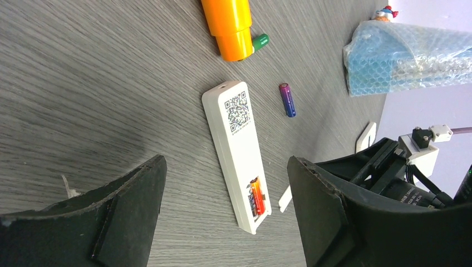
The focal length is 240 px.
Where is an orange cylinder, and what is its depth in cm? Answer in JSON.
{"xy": [226, 12], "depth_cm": 15.9}
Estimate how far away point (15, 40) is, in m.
0.102
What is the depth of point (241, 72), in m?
0.217
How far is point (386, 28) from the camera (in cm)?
40.5
